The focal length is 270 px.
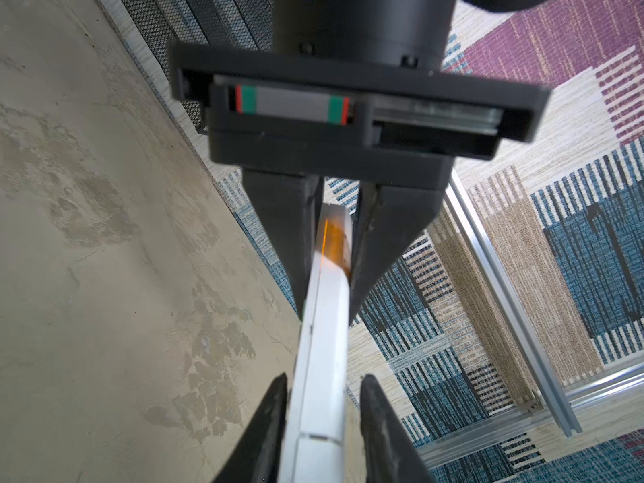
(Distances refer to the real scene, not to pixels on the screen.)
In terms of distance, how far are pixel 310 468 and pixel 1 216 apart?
28.7cm

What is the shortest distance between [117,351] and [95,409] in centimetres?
4.3

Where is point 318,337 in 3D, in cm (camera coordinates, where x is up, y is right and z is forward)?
(-2.8, -0.1, 8.6)

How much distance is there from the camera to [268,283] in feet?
1.751

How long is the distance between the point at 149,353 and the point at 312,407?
0.825 ft

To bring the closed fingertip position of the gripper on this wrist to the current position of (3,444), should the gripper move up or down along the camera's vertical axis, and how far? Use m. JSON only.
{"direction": "down", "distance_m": 0.059}

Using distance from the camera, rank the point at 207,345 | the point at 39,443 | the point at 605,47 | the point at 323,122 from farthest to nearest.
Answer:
the point at 605,47, the point at 207,345, the point at 39,443, the point at 323,122

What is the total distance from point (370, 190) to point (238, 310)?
372 millimetres

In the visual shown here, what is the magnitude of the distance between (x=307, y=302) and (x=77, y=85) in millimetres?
435

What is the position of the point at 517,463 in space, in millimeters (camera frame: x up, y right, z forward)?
(-429, 405, 562)

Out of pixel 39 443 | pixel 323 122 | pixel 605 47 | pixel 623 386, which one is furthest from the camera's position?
pixel 623 386

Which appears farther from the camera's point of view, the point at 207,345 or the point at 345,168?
the point at 207,345

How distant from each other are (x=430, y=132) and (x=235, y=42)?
56.1cm

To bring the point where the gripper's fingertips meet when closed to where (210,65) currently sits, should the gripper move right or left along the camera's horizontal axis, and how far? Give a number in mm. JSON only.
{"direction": "left", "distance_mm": 28}

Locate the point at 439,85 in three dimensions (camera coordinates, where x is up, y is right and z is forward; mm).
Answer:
(36, 29, 66)

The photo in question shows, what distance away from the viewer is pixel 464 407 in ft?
2.117

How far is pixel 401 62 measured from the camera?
71 mm

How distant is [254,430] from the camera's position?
0.069 metres

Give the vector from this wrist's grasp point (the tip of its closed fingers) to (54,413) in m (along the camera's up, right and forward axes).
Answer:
(-0.057, -0.176, 0.087)

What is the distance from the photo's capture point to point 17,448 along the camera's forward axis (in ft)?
0.531

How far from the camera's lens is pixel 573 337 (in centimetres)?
57.0

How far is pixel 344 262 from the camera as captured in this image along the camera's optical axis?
10.9 centimetres

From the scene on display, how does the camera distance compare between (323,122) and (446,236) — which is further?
(446,236)

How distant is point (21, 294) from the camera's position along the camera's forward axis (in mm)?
197

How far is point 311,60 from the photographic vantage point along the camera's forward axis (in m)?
0.066

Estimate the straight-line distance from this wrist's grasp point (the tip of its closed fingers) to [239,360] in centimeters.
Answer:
30.3

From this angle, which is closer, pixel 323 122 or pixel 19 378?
pixel 323 122
